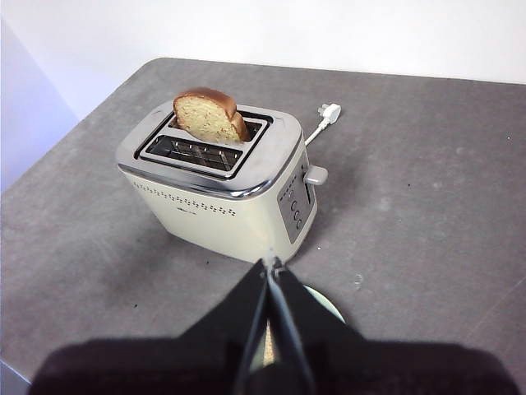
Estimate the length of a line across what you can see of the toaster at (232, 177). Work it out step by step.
Real span ≈ 29.1 cm
Endpoints: (120, 144), (316, 202)
Span in the image = √((316 - 120)² + (202 - 144)²) = 204 px
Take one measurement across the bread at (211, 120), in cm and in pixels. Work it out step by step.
Real span ≈ 6.7 cm
Endpoints: (211, 90), (211, 141)
Span in the image = 141 - 90 = 51 px
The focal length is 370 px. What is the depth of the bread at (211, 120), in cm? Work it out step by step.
Depth = focal length × real span / span in the image = 370 × 6.7 / 51 = 48.6 cm
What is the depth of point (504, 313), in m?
0.44
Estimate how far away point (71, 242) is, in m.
0.67
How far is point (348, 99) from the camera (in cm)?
76.2
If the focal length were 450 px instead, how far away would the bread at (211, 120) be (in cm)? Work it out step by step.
Depth = focal length × real span / span in the image = 450 × 6.7 / 51 = 59.1 cm
